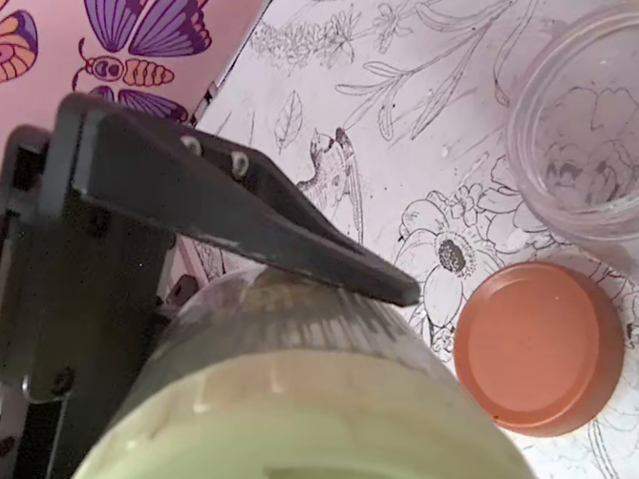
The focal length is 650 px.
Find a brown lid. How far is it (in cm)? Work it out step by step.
Location: (536, 325)
Edge pixels: (480, 285), (599, 410)
Apparent size = √((599 − 480)² + (410 − 285)²) = 173 px
Actual size ≈ 8.3 cm
Depth = focal length × actual size ÷ apparent size = 650 × 8.3 ÷ 173 = 31.2 cm
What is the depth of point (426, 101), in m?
0.430
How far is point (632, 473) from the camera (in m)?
0.296
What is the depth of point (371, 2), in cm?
48.7
